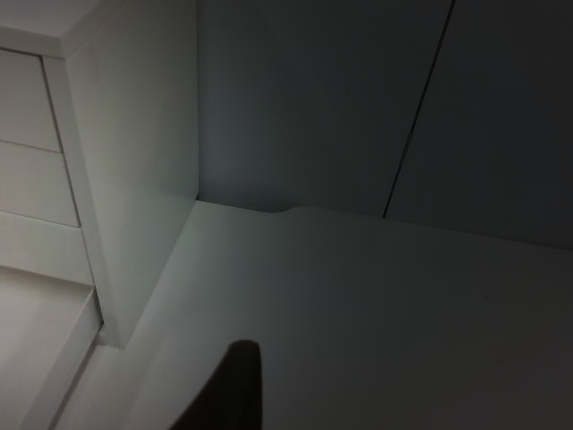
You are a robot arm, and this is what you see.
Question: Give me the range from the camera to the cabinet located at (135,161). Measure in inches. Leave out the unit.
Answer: 19

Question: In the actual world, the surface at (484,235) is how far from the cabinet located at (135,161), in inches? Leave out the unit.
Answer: 19

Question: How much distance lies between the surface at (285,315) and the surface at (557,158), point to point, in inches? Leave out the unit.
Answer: 15

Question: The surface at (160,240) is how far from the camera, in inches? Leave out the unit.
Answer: 24

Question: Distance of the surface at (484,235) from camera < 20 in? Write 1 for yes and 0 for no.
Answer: 0

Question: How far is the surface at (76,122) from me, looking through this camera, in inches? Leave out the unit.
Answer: 15

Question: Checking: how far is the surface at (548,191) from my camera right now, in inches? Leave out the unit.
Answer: 27

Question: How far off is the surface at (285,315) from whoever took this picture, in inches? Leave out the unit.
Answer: 24

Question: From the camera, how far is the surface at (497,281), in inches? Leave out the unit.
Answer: 27

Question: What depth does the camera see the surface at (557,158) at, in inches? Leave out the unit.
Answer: 26

